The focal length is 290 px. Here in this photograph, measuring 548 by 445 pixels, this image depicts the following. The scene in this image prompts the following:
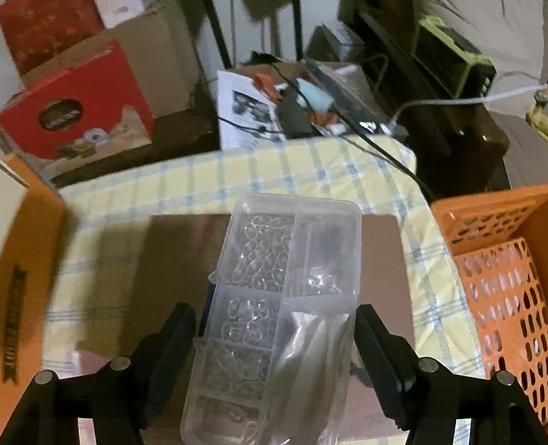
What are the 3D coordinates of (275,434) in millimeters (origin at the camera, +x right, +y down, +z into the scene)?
(1, 82, 88)

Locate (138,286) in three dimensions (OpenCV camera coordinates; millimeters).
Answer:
(-97, 45, 183)

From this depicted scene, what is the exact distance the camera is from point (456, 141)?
31.8cm

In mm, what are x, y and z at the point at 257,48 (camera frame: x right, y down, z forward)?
(-59, -609, 861)

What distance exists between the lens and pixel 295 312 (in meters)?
0.114

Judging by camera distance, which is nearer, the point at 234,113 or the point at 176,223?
the point at 176,223

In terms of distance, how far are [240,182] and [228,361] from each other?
0.170 meters

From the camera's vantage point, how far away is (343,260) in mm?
123

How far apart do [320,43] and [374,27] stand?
33.5 centimetres

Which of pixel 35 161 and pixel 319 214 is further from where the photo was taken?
pixel 35 161

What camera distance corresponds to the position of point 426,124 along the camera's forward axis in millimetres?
383

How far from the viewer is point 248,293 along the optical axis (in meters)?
0.121

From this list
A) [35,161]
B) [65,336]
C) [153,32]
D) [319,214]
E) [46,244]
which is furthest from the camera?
[35,161]

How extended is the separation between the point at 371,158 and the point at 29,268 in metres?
0.329

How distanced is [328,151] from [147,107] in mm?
501

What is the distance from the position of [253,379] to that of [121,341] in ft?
0.428

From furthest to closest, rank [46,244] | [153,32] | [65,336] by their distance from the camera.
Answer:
[153,32] → [46,244] → [65,336]

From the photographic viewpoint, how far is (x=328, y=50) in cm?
77.6

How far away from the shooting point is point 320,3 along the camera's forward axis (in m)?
0.732

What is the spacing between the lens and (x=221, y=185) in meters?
0.250

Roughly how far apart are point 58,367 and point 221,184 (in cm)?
22.4

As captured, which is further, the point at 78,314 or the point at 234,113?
the point at 234,113

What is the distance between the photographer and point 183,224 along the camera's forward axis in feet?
0.668
